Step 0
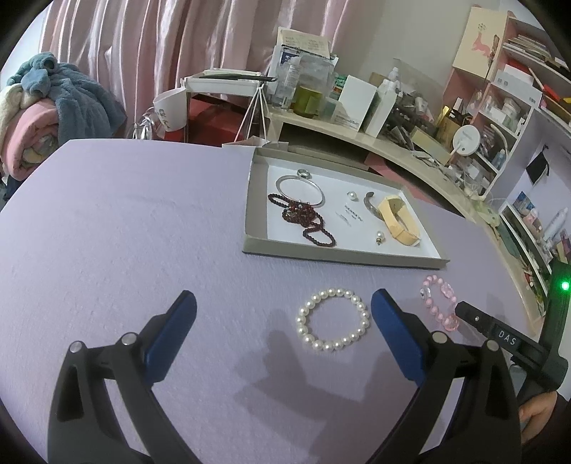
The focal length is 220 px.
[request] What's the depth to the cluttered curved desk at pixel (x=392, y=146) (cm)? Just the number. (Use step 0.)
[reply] 73.4
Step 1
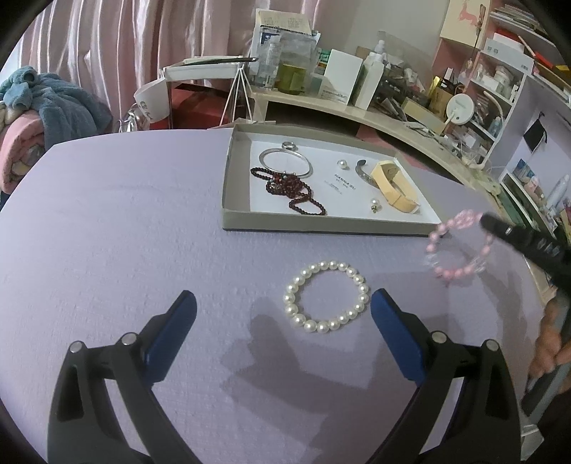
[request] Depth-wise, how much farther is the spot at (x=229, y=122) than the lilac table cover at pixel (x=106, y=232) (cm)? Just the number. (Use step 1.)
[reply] 38.5
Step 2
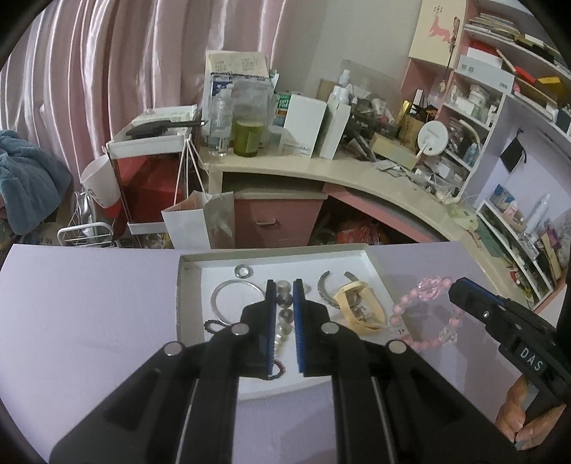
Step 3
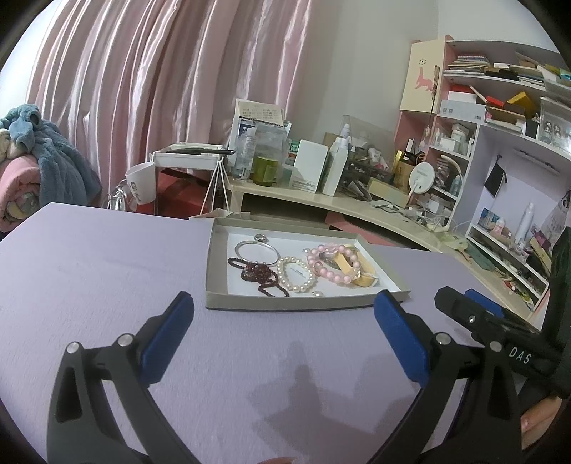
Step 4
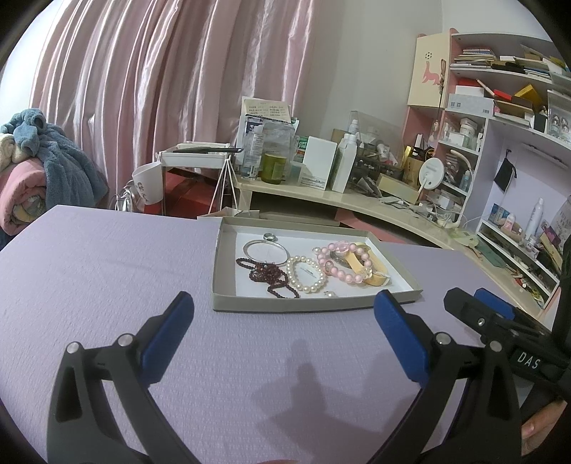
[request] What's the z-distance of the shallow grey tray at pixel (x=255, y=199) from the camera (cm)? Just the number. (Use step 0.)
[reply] 27.6
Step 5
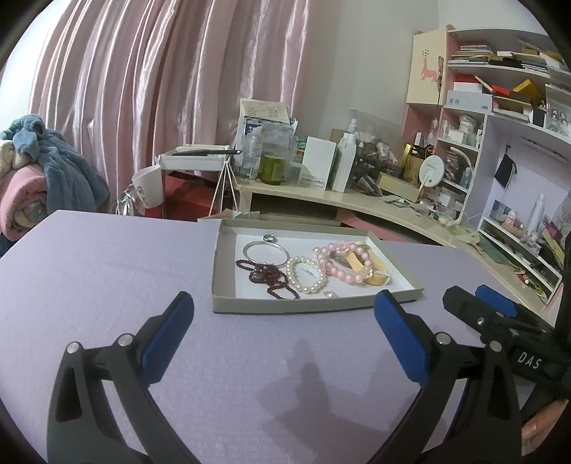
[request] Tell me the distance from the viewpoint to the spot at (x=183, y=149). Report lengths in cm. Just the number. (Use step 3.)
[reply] 64.8
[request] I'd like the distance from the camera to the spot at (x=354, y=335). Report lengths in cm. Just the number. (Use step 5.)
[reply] 22.3
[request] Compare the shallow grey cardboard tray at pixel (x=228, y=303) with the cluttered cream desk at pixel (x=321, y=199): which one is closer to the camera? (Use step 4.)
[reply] shallow grey cardboard tray
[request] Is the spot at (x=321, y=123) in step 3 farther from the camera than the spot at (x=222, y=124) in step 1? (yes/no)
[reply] yes
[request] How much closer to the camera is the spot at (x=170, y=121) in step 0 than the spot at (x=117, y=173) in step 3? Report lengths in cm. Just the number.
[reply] 33.3
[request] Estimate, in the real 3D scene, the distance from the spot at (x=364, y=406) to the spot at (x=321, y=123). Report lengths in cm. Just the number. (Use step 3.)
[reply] 115.9
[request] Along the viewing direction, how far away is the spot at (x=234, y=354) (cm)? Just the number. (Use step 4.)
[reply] 17.9
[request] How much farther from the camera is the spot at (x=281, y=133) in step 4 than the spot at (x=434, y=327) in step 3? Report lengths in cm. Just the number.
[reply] 45.3
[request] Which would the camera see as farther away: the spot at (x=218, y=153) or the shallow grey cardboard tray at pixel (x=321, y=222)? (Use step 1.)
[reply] spot at (x=218, y=153)
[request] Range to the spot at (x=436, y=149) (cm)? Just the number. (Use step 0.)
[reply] 77.1
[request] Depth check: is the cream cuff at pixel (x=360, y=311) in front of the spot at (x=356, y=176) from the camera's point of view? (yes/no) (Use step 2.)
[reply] yes
